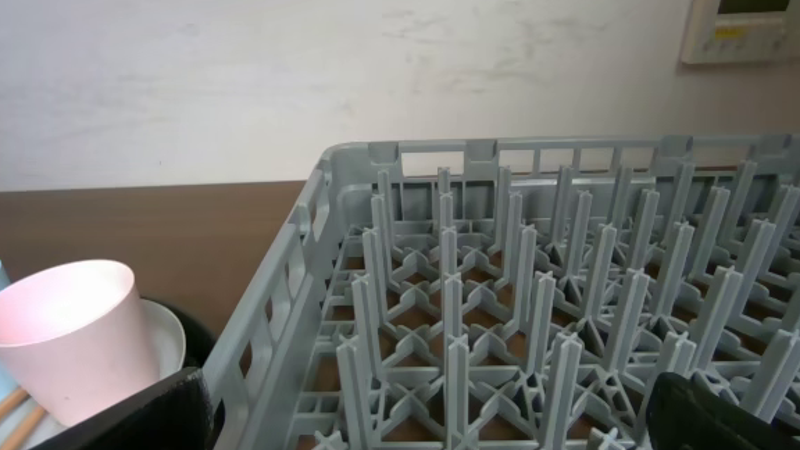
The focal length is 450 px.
The pink cup at (x=103, y=370) sideways from the fingers: how far, in millimetres? Answer in JSON. Positive means right. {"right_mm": -182}
how far ahead of the gripper tips is the pink cup at (x=103, y=370) along its axis
Report lengths in millimetres. Answer in JSON. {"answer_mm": 124}
